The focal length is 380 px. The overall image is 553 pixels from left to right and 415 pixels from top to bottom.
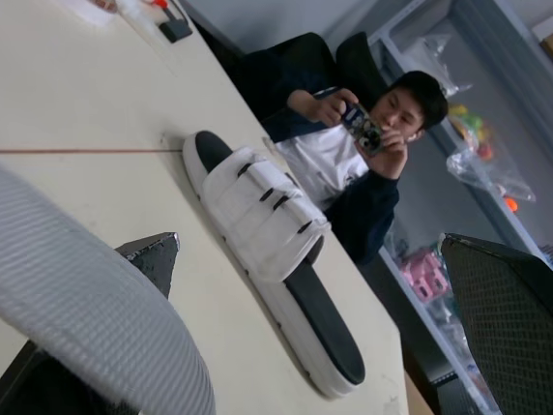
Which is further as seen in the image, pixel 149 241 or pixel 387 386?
pixel 387 386

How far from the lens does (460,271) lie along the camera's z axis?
9.1 centimetres

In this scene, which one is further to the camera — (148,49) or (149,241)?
(148,49)

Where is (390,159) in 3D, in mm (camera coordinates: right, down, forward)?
(273, -116, 914)

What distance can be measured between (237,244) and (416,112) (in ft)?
2.914

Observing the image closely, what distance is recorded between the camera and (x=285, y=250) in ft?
1.041

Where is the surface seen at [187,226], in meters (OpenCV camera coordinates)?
(-0.071, 0.015, 0.301)

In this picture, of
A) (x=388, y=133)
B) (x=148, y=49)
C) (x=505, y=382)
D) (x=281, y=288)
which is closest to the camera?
(x=505, y=382)

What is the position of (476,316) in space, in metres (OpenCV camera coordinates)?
(0.044, 0.024, 0.083)

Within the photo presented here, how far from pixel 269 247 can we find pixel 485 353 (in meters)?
0.250

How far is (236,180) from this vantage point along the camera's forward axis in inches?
12.90

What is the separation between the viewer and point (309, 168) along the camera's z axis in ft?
3.433

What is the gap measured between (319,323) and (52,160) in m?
0.235

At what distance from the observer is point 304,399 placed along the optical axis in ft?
0.964

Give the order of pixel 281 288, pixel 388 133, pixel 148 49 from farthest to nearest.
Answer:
pixel 388 133, pixel 148 49, pixel 281 288

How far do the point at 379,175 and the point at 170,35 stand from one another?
599mm

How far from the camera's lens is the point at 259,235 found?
0.324 m

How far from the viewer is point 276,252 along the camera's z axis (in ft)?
1.054

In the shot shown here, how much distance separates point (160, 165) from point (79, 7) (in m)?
0.182

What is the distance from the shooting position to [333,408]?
32.2cm

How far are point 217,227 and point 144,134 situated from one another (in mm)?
103

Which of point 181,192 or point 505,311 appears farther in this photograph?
point 181,192

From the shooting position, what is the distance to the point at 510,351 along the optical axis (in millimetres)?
70
